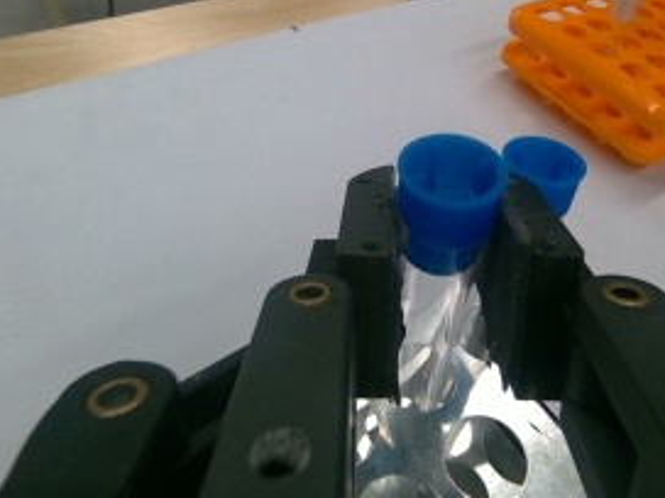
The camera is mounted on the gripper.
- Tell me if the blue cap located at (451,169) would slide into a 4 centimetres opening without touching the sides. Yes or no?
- Yes.
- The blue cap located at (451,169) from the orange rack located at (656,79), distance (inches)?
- 9.4 inches.
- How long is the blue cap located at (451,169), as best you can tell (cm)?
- 2.6 centimetres.
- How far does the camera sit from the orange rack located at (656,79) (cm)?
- 28.6 centimetres.
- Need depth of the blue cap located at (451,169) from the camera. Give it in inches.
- 3.9 inches.
